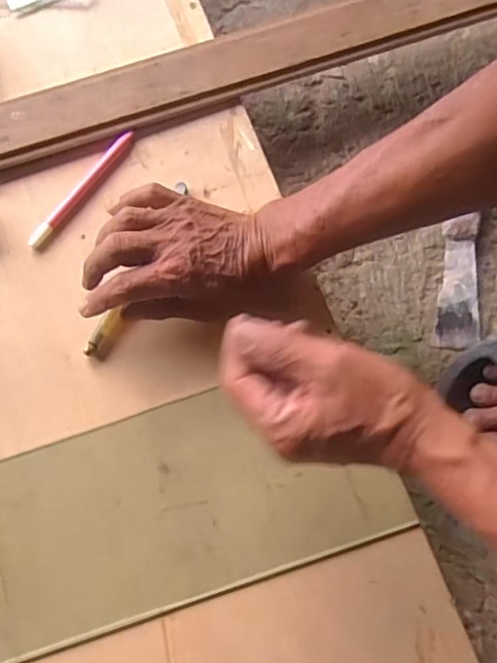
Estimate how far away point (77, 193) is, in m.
0.502
